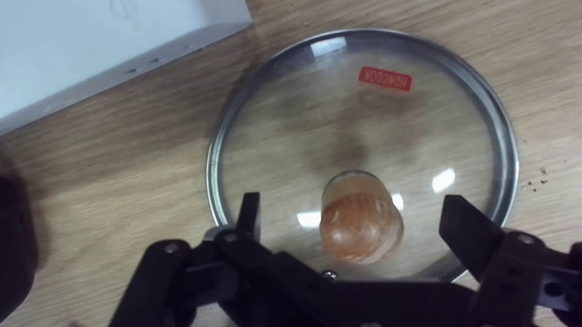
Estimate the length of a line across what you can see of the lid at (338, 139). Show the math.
Real size ~ 17.1 cm
Endpoints: (234, 92), (505, 216)
Size in the image = sqrt((505 - 234)**2 + (216 - 92)**2) = 298 px
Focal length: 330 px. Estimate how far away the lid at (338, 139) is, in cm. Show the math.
Distance from the camera = focal length * real size / size in the image = 330 * 17.1 / 298 = 18.9 cm
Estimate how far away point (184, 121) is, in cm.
20.0
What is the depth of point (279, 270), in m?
0.09
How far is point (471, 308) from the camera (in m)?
0.07
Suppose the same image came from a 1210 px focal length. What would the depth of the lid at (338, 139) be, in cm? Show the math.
Distance from the camera = focal length * real size / size in the image = 1210 * 17.1 / 298 = 69.4 cm
